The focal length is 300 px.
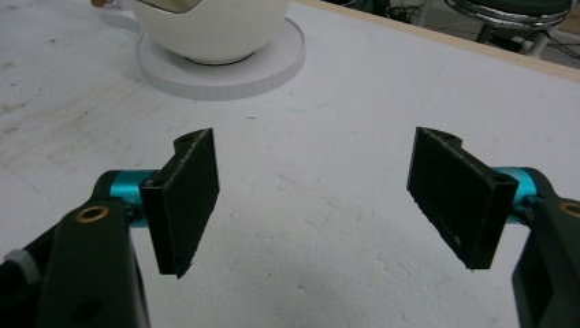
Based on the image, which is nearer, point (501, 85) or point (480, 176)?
point (480, 176)

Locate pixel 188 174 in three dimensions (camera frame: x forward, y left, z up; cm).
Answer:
(8.9, 3.0, -0.3)

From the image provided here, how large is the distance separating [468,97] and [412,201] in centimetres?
14.3

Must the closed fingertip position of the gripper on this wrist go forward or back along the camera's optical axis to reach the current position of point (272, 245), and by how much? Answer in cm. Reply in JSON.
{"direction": "forward", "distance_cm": 5.8}

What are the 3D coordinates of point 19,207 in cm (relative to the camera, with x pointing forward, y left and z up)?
(18.0, 16.4, -2.6)

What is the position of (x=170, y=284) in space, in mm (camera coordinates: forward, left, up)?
(153, 62, -63)

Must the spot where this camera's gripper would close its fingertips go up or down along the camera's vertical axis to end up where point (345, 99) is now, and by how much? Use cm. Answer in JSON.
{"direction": "up", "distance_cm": 6.6}

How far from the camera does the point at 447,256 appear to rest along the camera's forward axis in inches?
6.64

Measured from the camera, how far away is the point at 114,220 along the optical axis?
68mm

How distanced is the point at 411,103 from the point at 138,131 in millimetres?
228

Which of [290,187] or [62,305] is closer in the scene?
[62,305]

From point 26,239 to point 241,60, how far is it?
0.668 feet

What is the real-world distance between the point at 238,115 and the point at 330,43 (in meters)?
0.16

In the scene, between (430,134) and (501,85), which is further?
(501,85)

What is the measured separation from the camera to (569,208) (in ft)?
0.23

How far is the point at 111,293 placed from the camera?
5.1cm

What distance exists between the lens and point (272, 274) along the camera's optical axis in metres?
0.16

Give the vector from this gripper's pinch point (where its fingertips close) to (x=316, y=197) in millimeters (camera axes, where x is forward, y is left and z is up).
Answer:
(81, -9, -13)

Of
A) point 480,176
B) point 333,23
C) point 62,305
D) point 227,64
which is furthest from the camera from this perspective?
point 333,23

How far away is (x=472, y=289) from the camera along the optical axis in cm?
15.7

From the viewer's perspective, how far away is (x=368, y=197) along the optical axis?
0.19 meters

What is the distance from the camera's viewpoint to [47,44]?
308mm

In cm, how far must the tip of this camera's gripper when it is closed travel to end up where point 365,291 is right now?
7.8

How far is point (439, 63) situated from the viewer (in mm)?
308

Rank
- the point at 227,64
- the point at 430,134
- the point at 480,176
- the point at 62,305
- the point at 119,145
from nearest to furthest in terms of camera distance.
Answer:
the point at 62,305 < the point at 480,176 < the point at 430,134 < the point at 119,145 < the point at 227,64

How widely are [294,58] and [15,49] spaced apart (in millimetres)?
282

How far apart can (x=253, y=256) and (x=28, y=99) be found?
0.24 m
